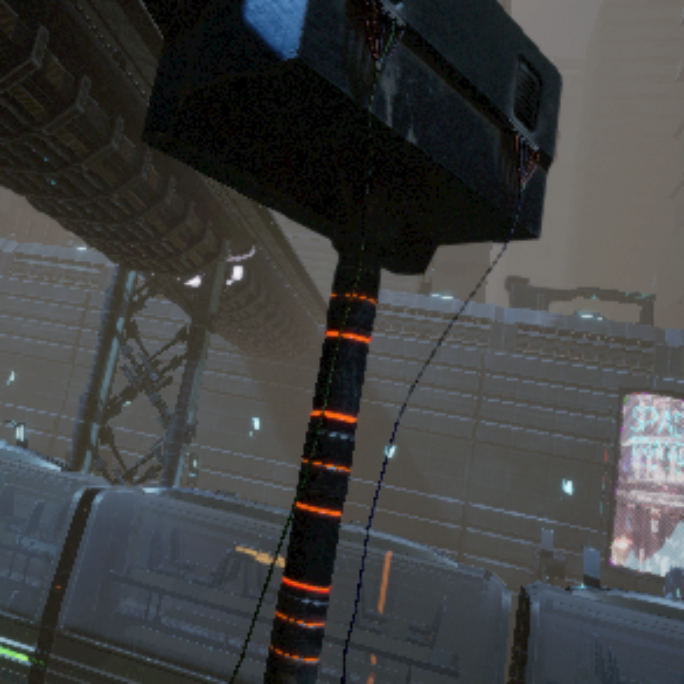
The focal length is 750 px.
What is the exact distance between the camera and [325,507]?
4.20 m

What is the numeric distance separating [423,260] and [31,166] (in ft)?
29.4

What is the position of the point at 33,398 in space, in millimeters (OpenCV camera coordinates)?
(-14610, 2594, 33782)

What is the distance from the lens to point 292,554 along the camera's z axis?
13.8 ft

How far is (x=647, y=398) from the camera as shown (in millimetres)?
31048

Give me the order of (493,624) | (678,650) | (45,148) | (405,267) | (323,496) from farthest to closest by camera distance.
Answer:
(678,650), (493,624), (45,148), (405,267), (323,496)

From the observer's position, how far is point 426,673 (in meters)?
28.1

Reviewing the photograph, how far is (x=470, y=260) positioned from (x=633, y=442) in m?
18.7

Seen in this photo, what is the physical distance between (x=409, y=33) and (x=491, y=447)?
93.2 feet

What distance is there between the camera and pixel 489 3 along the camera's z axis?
15.2 ft

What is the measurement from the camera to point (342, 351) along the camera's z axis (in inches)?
170

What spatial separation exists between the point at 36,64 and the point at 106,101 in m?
2.45

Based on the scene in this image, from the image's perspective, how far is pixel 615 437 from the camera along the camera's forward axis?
3072 cm

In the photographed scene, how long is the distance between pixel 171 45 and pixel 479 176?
2.00m

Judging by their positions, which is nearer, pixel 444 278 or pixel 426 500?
pixel 426 500

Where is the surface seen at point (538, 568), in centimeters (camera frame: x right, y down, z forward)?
(651, 768, 2848)

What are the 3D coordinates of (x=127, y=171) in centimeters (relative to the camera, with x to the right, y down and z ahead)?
(-396, -315, 1301)

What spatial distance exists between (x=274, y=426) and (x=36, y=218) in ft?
91.3

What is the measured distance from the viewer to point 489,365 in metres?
31.7

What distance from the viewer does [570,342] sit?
32.2 m

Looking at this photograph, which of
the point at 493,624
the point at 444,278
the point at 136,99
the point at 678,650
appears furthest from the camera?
the point at 444,278

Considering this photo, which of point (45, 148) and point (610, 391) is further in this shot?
point (610, 391)
